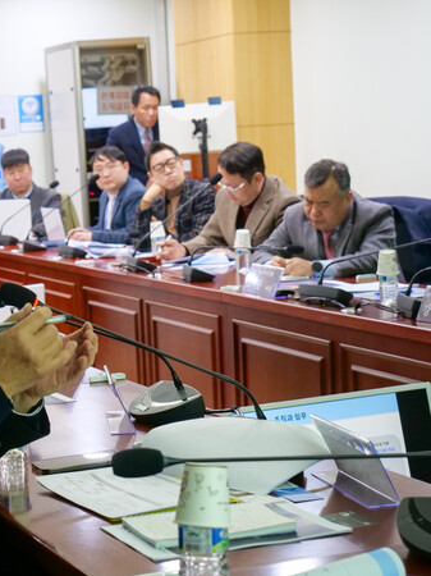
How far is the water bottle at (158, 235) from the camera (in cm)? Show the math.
Edge pixels: (153, 220), (156, 252)
True size ≈ 15.0 cm
Size in pixels = √((156 - 153)² + (252 - 220)²) = 32 px
Focal length ≈ 1420 px
Depth = focal length × true size / size in pixels = 1420 × 15.0 / 32 = 665.6 cm
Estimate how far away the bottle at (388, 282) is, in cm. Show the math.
Edge pixels: (388, 248), (388, 307)
True size ≈ 19.2 cm
Size in pixels = 307 - 248 = 59 px
Depth = focal length × true size / size in pixels = 1420 × 19.2 / 59 = 462.1 cm
